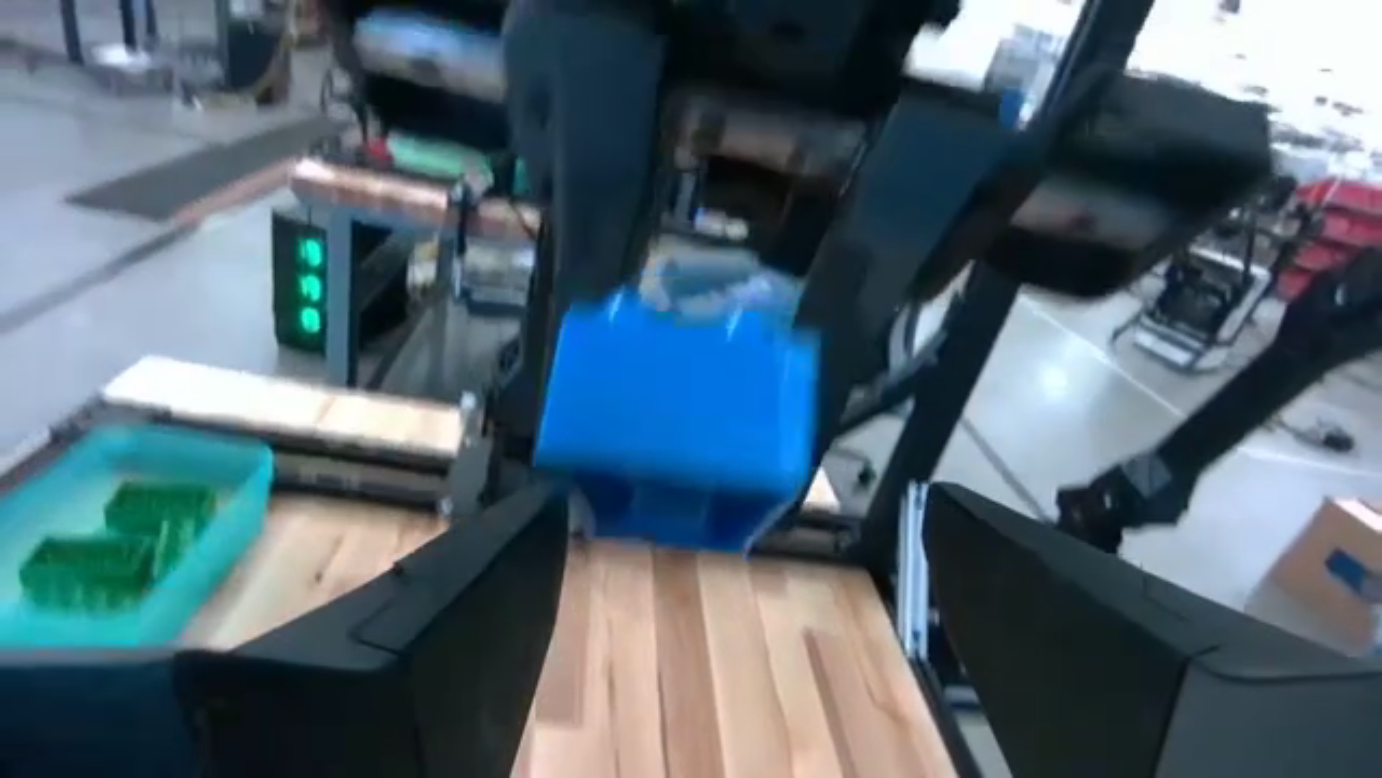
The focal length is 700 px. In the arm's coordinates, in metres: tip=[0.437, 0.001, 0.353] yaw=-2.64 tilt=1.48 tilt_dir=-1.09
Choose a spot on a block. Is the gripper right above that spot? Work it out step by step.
Block: at (681, 411)
Going straight down, the gripper lands at: (760, 517)
Gap right in the image ≈ -0.017 m
Gap up in the image ≈ -0.010 m (as if seen from straight overhead; perspective puts the point's pixel above the landing spot)
Image right, in the arm's axes = (cos(yaw), sin(yaw)) = (cos(-2.64), sin(-2.64)) = (-0.877, -0.481)
Image up, in the arm's axes = (-sin(yaw), cos(yaw)) = (0.481, -0.877)
Move = gap right × image right + gap up × image up = -0.017 × (-0.877, -0.481) + (-0.010) × (0.481, -0.877) = (0.010, 0.017) m
Goal = tip + move = (0.437, 0.001) + (0.010, 0.017) = (0.447, 0.018) m
Distance to move = √(0.010² + 0.017²) = 0.01972 m
Lined up (within 0.02 m)? 0.01972 < 0.02, so yes
